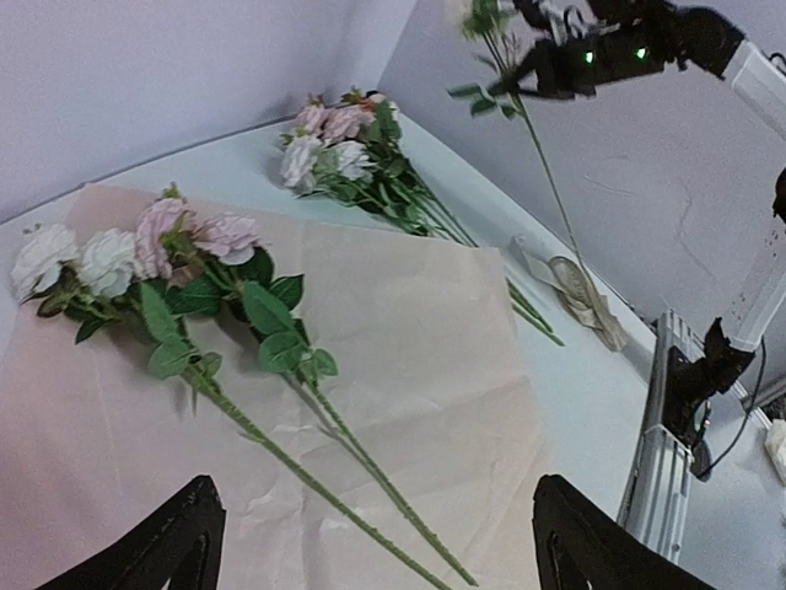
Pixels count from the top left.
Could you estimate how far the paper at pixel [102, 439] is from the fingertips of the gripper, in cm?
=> 27.8 cm
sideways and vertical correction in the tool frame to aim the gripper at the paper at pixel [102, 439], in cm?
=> left by 21.4 cm, down by 12.8 cm
